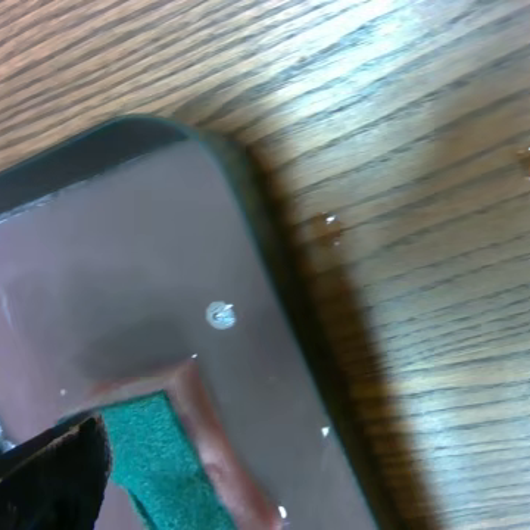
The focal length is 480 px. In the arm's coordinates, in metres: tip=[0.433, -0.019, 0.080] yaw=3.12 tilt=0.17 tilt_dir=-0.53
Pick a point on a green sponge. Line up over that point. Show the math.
Green sponge: pixel (158, 471)
Spot straight below the gripper: (371, 281)
Error right in the picture ≈ -0.079 m
Error up in the picture ≈ -0.078 m
Picture right, in the arm's axes = (cos(yaw), sin(yaw)) = (cos(3.12), sin(3.12)) = (-1.000, 0.022)
Picture up, in the arm's axes = (-sin(yaw), cos(yaw)) = (-0.022, -1.000)
Move = error right * picture right + error up * picture up = -0.079 * (-1.000, 0.022) + (-0.078) * (-0.022, -1.000) = (0.081, 0.076) m
New position = tip + move = (0.433, -0.019) + (0.081, 0.076) = (0.514, 0.057) m
Length of the move = sqrt(0.081^2 + 0.076^2) = 0.111 m
Lined up to begin with (within 0.02 m)? 0.111 >= 0.02, so no
